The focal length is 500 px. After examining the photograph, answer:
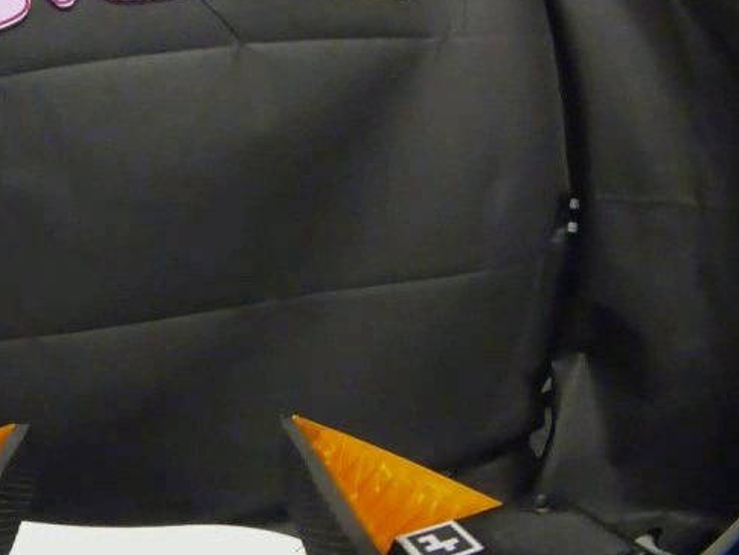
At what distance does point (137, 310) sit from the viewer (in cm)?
57.4

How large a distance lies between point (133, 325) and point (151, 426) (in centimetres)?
17.7

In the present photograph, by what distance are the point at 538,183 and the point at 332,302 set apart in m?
0.417

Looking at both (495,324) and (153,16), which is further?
(495,324)

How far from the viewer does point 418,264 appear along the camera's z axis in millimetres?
730

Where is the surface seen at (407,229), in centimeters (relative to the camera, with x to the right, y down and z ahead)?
(5.6, -7.5, 70.8)

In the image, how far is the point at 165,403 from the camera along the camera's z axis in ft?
2.039

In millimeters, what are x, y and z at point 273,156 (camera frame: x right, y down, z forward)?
(-115, -173, 602)

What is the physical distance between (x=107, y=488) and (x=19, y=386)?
0.238 metres

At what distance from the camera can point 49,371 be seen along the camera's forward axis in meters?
0.540

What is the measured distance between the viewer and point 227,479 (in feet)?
2.299

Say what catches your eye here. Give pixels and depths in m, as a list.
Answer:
- black cloth wall [157,197]: 0.552 m

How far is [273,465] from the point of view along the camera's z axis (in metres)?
0.727

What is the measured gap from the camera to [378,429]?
2.584ft

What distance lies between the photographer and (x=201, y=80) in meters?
0.541

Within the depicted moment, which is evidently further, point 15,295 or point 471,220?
point 471,220

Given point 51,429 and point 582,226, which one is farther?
point 582,226

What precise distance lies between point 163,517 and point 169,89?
2.416 feet
